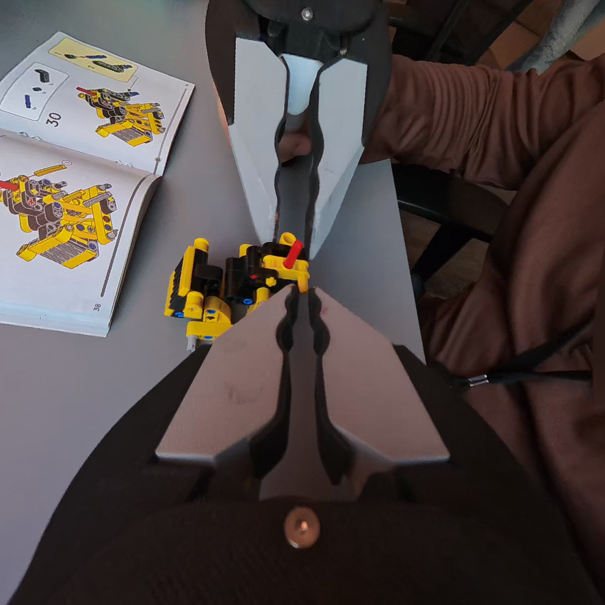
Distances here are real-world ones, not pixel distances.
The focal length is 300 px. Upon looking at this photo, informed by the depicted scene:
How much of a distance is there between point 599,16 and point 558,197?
252.8cm

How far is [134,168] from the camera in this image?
21.0 cm

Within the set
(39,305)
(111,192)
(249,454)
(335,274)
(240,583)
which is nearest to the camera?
(240,583)

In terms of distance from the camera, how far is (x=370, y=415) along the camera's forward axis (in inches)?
2.82

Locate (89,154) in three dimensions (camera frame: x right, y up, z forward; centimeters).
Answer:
(-13.9, 9.5, 20.4)

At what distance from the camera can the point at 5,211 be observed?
154 mm

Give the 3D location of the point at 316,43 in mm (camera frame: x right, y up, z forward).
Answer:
(8, 132, 163)

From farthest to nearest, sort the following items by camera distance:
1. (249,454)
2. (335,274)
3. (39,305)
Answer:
1. (335,274)
2. (39,305)
3. (249,454)

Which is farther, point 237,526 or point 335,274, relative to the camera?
point 335,274

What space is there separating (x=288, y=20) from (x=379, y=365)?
0.168 metres

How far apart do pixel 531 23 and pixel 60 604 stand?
16.939 ft

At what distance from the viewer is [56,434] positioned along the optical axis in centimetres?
13.1

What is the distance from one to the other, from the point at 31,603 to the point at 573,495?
0.278 m

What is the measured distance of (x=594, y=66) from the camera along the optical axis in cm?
29.3

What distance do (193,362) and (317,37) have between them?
0.172 metres

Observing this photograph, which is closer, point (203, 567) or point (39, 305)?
point (203, 567)

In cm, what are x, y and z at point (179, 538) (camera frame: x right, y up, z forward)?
(-1.9, -3.8, 4.7)

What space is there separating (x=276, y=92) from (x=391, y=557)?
0.179 meters

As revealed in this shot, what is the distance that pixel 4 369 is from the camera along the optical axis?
0.135m

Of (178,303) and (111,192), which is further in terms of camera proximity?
(111,192)

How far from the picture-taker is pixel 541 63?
1.969 meters

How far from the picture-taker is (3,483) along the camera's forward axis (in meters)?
0.117

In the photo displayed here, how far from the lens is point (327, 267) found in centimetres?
23.1
